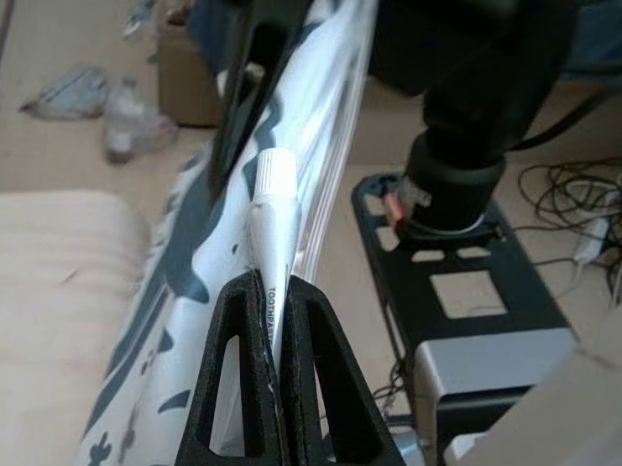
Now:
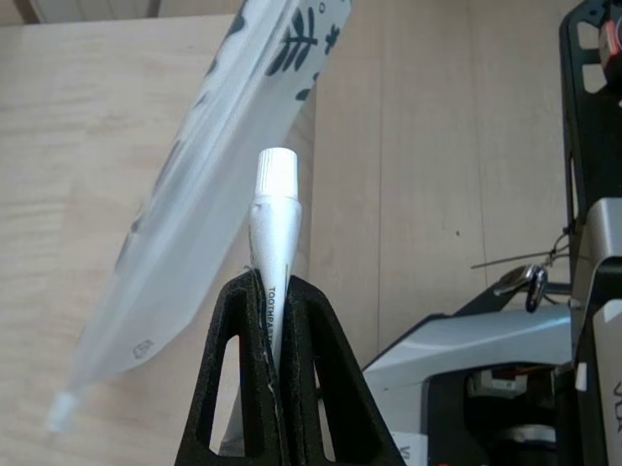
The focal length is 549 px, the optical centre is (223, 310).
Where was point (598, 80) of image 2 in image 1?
[391, 239]
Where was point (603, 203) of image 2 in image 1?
[425, 346]
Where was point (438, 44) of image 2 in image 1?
hidden
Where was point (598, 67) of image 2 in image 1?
[389, 229]
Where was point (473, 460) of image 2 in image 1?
out of view
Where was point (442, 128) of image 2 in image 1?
hidden
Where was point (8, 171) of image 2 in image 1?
out of view
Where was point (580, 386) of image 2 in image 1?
out of view
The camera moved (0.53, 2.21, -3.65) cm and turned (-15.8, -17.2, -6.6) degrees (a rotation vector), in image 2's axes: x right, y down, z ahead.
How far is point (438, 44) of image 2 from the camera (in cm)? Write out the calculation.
Match in image 1: hidden, so can't triangulate
Depth ≈ 123.7 cm
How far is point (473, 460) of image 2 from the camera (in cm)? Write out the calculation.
Match in image 1: out of view, so can't triangulate
Depth ≈ 69.7 cm
